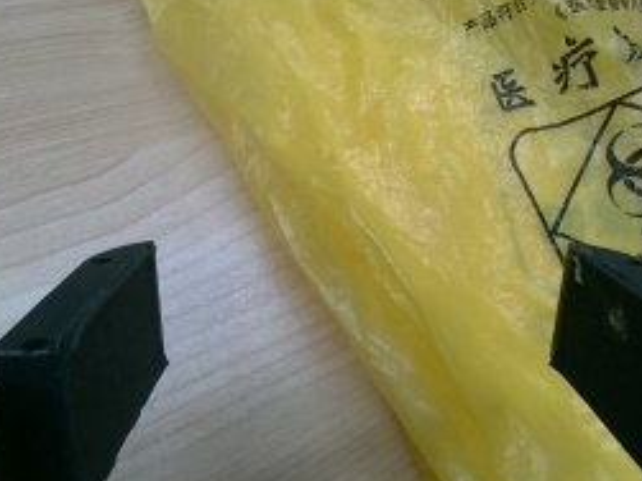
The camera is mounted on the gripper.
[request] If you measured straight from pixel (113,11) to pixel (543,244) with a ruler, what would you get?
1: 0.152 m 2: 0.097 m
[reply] 1
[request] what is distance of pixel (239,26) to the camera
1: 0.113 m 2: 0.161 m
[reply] 2
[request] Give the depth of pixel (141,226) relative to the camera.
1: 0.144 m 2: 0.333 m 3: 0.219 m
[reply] 1
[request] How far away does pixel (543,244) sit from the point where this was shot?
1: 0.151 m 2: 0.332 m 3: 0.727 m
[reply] 1
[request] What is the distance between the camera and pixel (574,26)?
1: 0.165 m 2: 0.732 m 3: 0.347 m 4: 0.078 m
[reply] 1
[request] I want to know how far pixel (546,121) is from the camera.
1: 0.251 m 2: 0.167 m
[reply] 2
